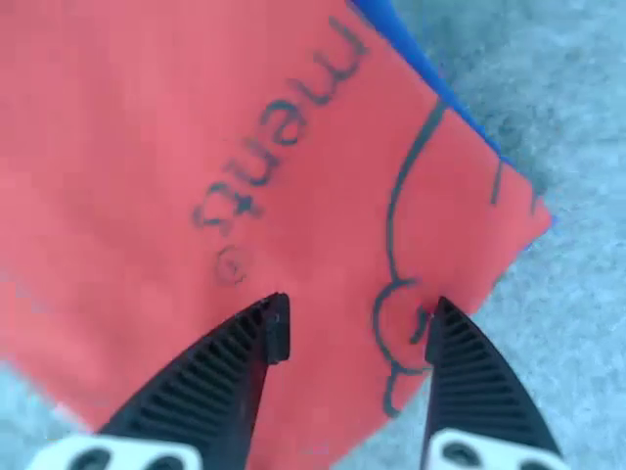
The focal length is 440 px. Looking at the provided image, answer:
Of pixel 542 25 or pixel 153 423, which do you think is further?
pixel 542 25

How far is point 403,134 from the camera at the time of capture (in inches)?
5.05

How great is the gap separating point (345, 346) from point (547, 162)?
0.10 m

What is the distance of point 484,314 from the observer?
0.601 ft

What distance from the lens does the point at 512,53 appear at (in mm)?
161

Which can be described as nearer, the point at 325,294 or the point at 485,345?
the point at 485,345

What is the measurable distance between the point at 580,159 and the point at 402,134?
3.42 inches

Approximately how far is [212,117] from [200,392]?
7.2 cm

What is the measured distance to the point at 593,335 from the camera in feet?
0.61

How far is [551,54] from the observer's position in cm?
16.2

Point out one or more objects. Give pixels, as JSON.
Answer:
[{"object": "blue shirt", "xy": [415, 60]}, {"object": "red shirt", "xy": [176, 147]}]

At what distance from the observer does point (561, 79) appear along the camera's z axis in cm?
16.4

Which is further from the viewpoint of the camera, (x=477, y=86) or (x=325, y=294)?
(x=477, y=86)

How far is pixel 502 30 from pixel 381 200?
8.3 cm

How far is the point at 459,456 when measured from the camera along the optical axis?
0.242 feet

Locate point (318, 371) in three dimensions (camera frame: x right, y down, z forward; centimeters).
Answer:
(-0.1, 4.5, 14.6)

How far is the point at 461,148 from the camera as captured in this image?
0.13 m

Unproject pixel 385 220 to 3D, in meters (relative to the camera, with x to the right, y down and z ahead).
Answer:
(0.019, -0.004, 0.135)
